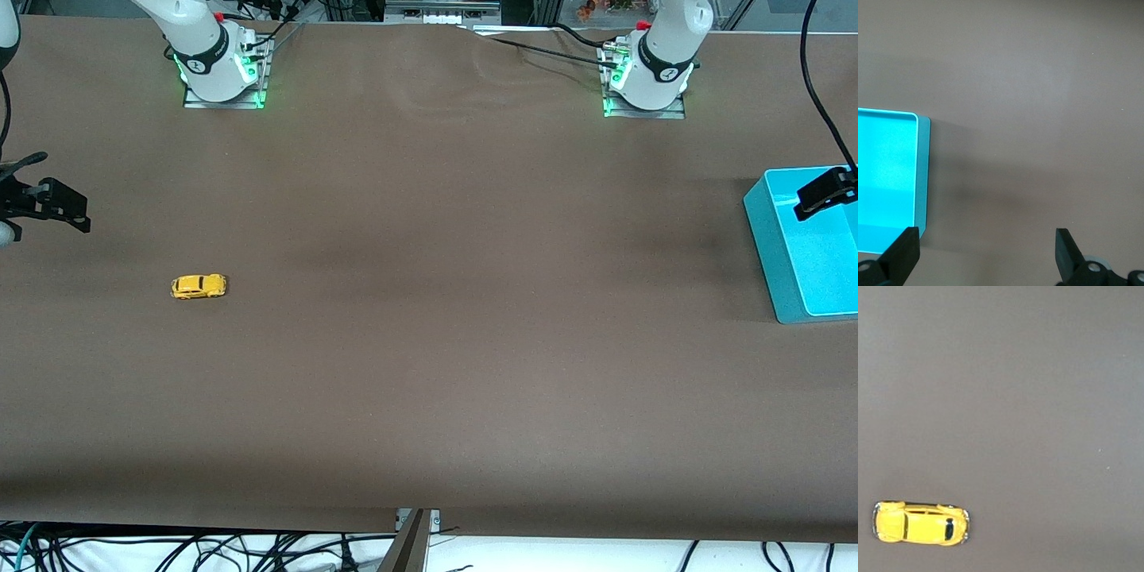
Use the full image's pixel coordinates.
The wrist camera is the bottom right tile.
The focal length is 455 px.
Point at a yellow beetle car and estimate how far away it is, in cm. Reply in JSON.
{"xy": [921, 524], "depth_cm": 50.6}
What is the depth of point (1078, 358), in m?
0.52
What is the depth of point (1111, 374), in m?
0.52
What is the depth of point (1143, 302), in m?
0.51
